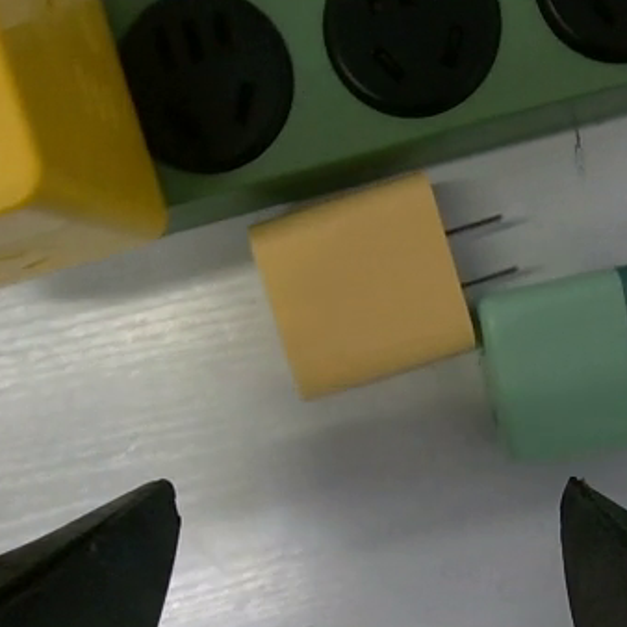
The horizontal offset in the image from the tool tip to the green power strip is 3.2 cm to the right.
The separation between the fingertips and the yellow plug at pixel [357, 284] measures 4.7 cm.
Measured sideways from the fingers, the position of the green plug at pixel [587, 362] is 4.9 cm to the right.
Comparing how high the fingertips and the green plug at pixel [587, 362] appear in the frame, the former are lower.
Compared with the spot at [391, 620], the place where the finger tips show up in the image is higher.
